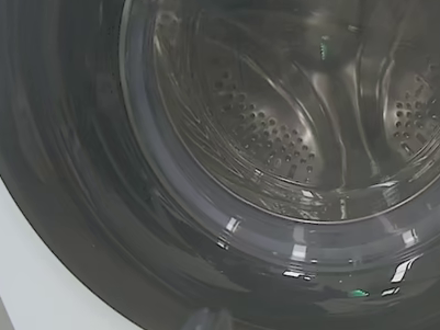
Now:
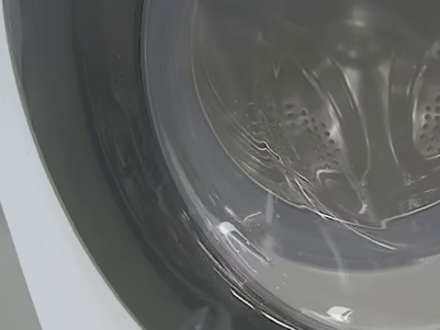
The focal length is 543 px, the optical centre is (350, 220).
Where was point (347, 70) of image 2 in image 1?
[313, 75]
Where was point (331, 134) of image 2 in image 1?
[304, 140]
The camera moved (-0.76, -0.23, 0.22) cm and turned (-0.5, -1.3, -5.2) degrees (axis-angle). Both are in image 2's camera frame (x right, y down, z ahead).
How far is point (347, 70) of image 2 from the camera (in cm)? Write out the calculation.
Same point in image 1: (313, 75)
Lens distortion: small
Corrected for the turn = (313, 75) rotated by (0.5, 1.3, 5.2) degrees = (339, 68)
Disparity in x = 339 - 347 = -8 px, too small to triangulate
Depth ≈ 43.1 cm
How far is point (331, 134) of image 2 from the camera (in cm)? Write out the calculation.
Same point in image 1: (304, 140)
Lens distortion: small
Corrected for the turn = (304, 140) rotated by (0.5, 1.3, 5.2) degrees = (324, 132)
Disparity in x = 324 - 331 = -7 px, too small to triangulate
Depth ≈ 45.6 cm
